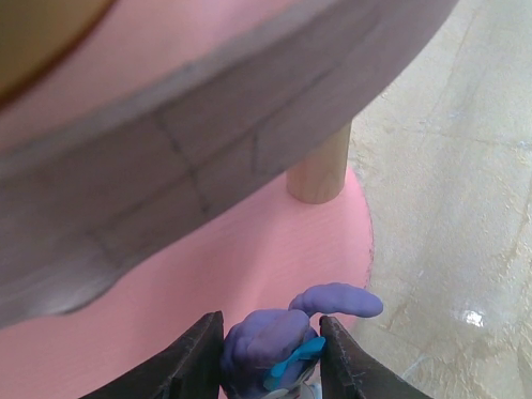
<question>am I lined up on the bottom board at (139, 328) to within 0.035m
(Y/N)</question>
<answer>N</answer>
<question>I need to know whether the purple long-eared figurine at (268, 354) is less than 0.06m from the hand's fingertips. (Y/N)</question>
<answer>Y</answer>
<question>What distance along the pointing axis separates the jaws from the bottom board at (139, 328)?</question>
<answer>0.021m</answer>
